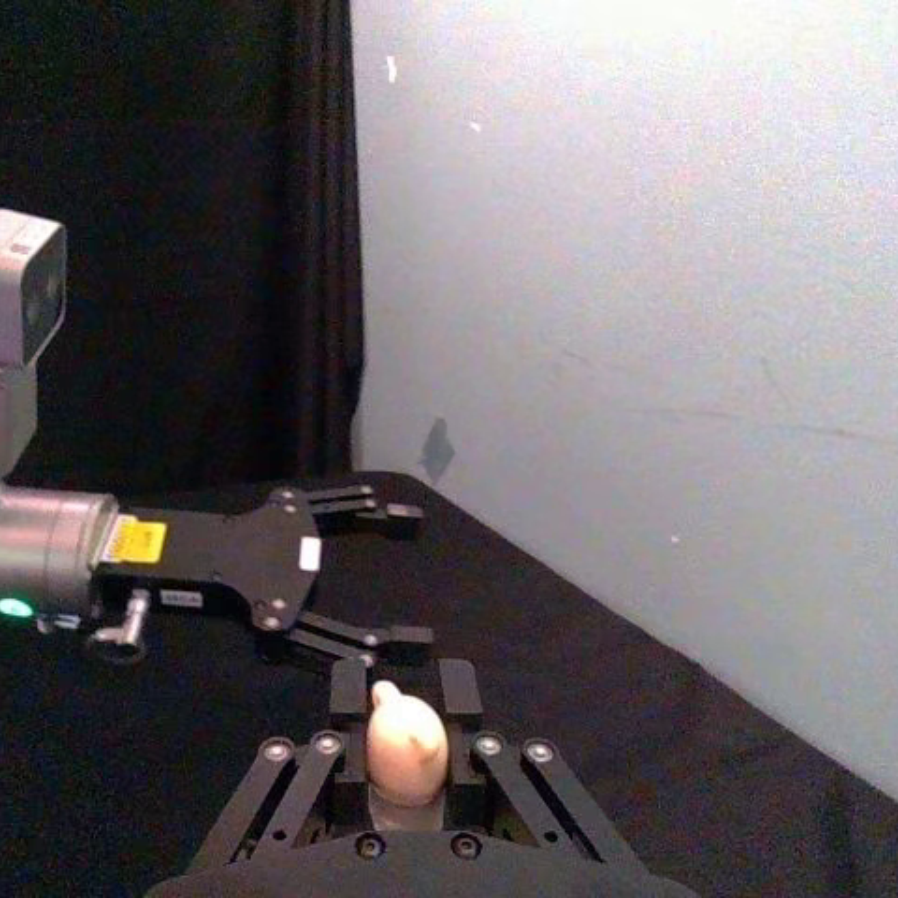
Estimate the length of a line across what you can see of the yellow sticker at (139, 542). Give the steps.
True size ≈ 2.4 cm
Endpoints: (111, 536), (162, 548)
Size in the image = √((162 − 111)² + (548 − 536)²) = 52 px
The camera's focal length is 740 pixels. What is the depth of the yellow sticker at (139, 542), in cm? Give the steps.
Distance = focal length × true size ÷ size in the image = 740 × 2.4 ÷ 52 = 34.2 cm
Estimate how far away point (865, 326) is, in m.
0.375
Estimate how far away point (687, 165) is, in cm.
46.5
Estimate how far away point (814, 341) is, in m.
0.401
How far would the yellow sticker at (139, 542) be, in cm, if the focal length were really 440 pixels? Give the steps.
Distance = focal length × true size ÷ size in the image = 440 × 2.4 ÷ 52 = 20.3 cm
